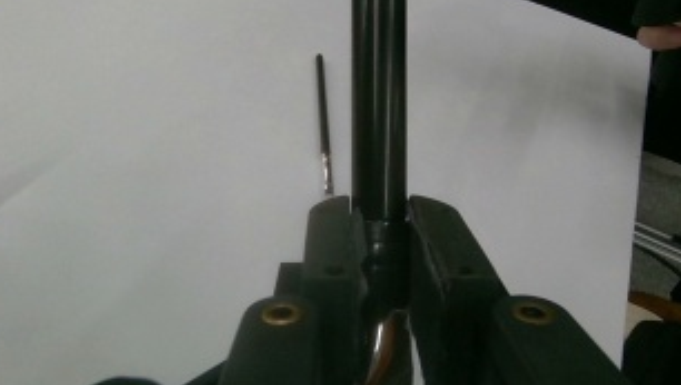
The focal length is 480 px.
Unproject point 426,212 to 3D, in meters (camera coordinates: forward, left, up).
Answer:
(0.094, -0.017, -0.004)

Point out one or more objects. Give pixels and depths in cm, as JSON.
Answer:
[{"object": "thick brush", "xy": [377, 74], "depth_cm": 8.5}]

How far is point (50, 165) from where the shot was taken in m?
0.26

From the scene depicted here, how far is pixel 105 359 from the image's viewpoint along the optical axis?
0.633ft

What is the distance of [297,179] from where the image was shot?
284 millimetres

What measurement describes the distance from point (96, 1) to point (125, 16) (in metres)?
0.03

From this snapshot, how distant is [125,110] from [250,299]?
155 mm

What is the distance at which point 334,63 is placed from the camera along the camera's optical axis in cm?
37.8

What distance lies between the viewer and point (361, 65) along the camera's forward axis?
0.09 meters

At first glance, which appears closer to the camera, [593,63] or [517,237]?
[517,237]

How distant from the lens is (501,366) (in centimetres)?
6.4

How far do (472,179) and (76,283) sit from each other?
232mm

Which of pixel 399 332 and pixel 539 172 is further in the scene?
pixel 539 172

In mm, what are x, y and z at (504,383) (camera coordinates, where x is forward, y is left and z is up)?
(66, -23, -26)

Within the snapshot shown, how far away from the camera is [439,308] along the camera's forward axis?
75 millimetres

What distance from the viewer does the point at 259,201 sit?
267mm

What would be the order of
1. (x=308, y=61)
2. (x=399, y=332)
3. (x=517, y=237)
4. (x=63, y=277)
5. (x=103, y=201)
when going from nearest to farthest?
(x=399, y=332) < (x=63, y=277) < (x=103, y=201) < (x=517, y=237) < (x=308, y=61)

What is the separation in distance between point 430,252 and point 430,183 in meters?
0.22
